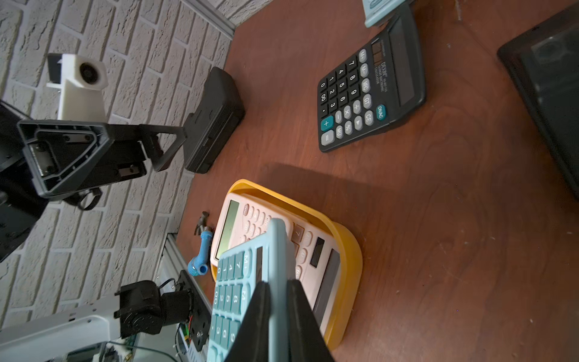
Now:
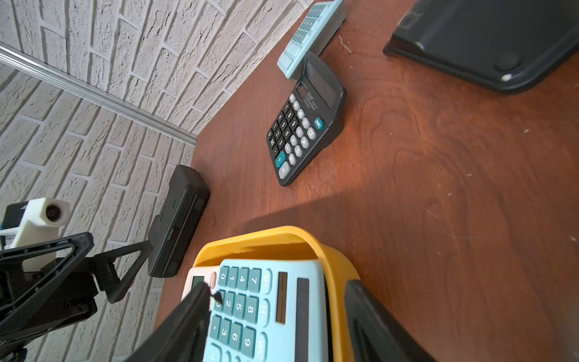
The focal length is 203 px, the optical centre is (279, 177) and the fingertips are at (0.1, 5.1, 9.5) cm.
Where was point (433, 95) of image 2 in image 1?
[513, 144]
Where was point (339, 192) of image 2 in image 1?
[373, 186]
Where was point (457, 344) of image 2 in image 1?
[409, 329]
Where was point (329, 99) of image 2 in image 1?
[404, 91]
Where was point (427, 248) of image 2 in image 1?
[424, 268]
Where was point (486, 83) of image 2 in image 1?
[567, 177]
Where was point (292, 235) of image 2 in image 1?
[318, 218]
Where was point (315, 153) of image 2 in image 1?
[364, 136]
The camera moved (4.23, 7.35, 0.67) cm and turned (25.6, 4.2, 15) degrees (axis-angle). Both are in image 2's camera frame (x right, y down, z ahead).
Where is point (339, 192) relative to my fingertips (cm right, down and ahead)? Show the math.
In image 1: (373, 186)
Lens distortion: small
Without the rotation = (373, 186) rotated by (-25.6, -4.2, -15) degrees = (375, 256)
Shift in y = 256 - 192 = 64 px
Pixels from centre = 256 - 177 = 79 px
Depth = (focal length * move down - pixels from centre * move ahead) / shift = (203 * 7.35 - 79 * 0.67) / 64 = (1492.05 - 52.93) / 64 = 1439.12 / 64 = 22.5 cm
Right of the camera = (x - centre x) * depth / focal length = (339 - 279) * 22.5 / 203 = 6.7 cm
Down from the camera = (y - centre y) * depth / focal length = (192 - 177) * 22.5 / 203 = 1.7 cm
From the fingertips = (right, down, depth) - fingertips = (6.7, 1.7, 22.5) - (0.1, 5.1, 9.5) = (6.6, -3.4, 13.0) cm
Between the fingers? no
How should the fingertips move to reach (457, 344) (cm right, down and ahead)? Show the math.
In image 1: (409, 329)
Lens distortion: small, but non-square pixels can throw off triangulation
Depth by eye: about 12.5 cm
Right of the camera: about 11.0 cm
Down from the camera: about 9.6 cm
From the fingertips = (right, down, depth) - fingertips = (11.0, 9.6, 12.5) - (0.1, 5.1, 9.5) = (10.9, 4.5, 3.0) cm
Between the fingers? no
